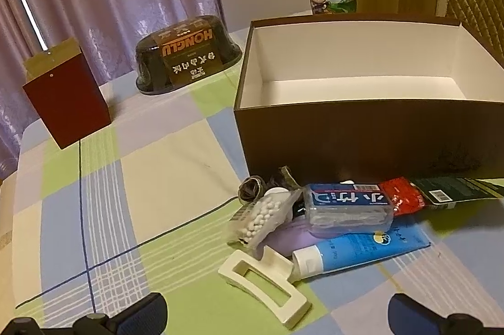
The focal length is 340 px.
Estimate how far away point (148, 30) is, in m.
1.315
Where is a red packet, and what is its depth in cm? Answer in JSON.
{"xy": [408, 199], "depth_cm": 33.2}
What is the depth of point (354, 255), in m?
0.314
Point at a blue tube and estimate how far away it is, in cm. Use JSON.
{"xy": [347, 250], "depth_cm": 31.5}
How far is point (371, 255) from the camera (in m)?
0.318
